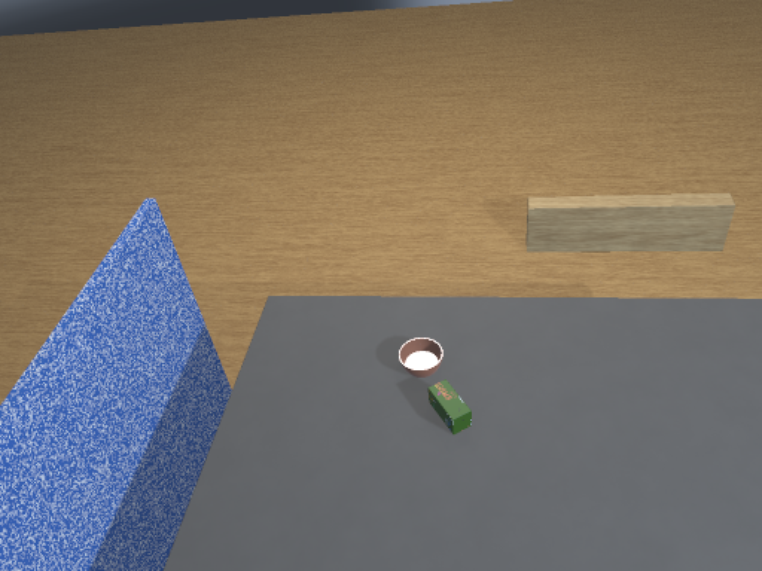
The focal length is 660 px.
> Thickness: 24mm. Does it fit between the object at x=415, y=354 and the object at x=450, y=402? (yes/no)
yes
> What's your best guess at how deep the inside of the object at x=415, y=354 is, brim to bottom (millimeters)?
around 26mm
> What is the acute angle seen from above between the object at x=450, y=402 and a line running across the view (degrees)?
around 63°
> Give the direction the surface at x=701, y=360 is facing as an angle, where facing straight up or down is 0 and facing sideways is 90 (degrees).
around 0°
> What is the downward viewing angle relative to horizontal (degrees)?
around 41°
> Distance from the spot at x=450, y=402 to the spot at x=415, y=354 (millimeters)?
around 155mm
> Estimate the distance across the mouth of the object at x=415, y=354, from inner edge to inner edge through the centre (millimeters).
around 74mm
